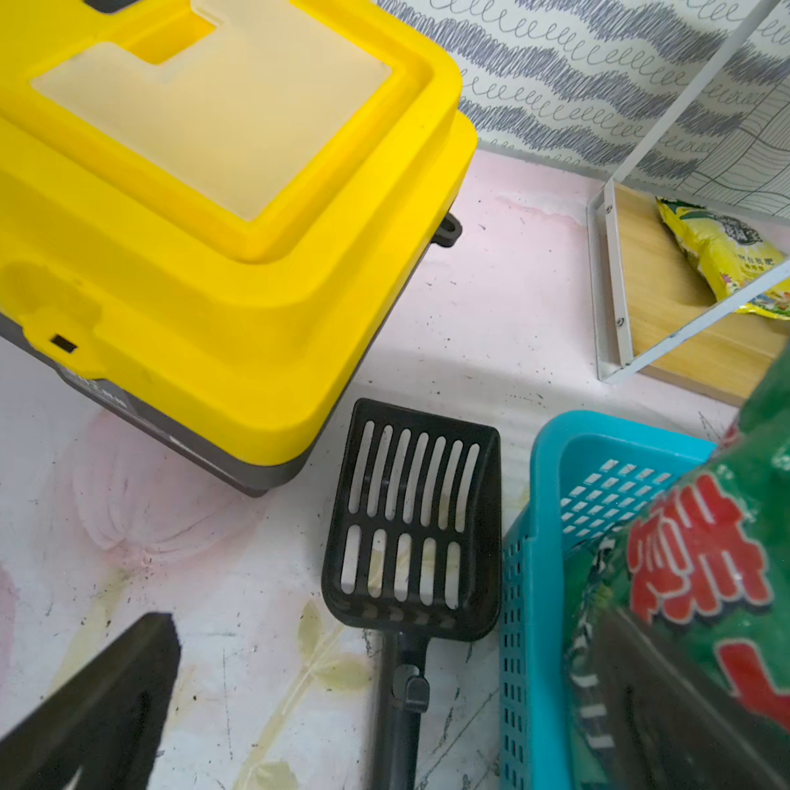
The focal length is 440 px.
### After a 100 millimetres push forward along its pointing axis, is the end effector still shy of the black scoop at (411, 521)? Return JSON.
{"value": true}

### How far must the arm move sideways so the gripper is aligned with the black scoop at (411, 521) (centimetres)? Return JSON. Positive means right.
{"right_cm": 1.5}

